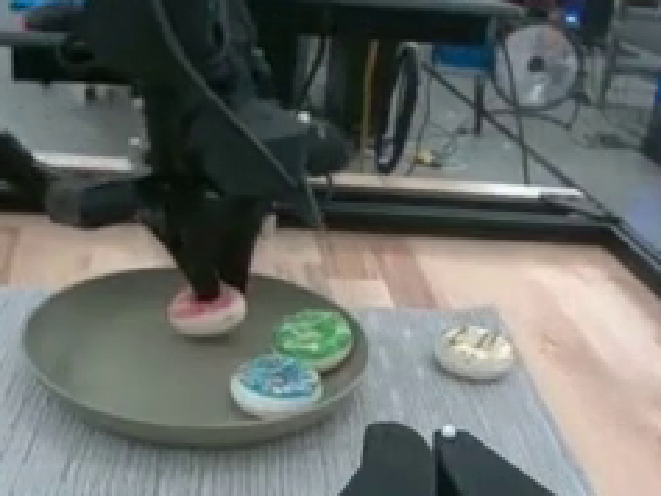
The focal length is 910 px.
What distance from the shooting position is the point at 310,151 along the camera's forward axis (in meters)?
0.504

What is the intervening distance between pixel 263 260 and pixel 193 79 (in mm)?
262

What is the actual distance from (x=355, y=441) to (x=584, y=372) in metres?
0.188

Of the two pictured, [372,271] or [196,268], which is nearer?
[196,268]

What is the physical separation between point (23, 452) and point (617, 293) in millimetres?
476

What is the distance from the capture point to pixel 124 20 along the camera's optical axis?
1.441ft

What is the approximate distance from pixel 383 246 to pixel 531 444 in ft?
0.975

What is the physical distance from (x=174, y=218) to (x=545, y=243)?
41.1 centimetres

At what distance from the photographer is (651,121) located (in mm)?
4389

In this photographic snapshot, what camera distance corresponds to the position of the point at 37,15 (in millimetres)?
1176

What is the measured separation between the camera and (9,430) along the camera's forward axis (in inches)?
17.90

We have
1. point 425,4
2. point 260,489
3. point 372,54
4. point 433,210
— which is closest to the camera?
point 260,489

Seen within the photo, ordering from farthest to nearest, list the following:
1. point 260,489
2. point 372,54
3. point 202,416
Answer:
1. point 372,54
2. point 202,416
3. point 260,489

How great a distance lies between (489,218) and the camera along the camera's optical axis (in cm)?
82.0

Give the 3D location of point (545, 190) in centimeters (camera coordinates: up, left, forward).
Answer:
(5.6, -21.5, 90.7)

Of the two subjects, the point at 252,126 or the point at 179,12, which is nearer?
the point at 179,12

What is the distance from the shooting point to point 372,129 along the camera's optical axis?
173.7cm

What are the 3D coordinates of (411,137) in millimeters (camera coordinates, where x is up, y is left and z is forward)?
(209, -157, 1756)

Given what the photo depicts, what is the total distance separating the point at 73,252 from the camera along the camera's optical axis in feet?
2.214

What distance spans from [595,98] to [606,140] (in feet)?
0.869

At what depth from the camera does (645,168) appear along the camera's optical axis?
15.026 feet

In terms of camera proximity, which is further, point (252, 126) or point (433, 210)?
point (433, 210)

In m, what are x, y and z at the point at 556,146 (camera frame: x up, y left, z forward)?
(0.490, -1.101, 4.425)
